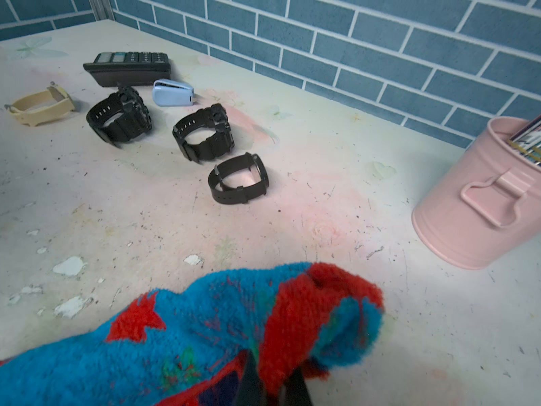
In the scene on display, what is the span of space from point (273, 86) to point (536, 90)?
423mm

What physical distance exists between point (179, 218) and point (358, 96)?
0.424 metres

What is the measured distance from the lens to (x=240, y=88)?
44.6cm

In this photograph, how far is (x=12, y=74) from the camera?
36.6cm

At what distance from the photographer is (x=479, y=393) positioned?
6.97 inches

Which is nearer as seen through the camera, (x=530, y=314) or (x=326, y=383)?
(x=326, y=383)

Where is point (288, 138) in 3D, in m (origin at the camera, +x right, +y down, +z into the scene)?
(0.028, -0.093, 0.362)

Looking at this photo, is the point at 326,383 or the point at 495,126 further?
the point at 495,126

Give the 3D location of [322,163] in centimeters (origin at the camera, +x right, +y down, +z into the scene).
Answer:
(7.6, -5.2, 33.4)

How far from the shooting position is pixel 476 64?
37.6 cm

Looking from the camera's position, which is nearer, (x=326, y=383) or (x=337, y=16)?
(x=326, y=383)

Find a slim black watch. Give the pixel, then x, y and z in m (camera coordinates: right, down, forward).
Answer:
[237, 197], at (-0.037, -0.005, 0.251)

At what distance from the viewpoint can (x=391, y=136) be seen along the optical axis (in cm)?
41.3

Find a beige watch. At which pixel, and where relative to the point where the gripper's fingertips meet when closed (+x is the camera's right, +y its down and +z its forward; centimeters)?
(41, 117), offset (-29.7, -15.7, 20.1)

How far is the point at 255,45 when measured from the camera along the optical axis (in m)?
0.503

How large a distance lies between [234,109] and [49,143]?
0.256 meters

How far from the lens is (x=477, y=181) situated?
210 millimetres

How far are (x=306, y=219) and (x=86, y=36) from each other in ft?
2.019

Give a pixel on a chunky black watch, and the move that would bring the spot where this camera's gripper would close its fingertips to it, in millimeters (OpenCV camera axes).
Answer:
(134,112), offset (-168, -158, 190)

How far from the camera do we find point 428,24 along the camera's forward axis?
0.372 m
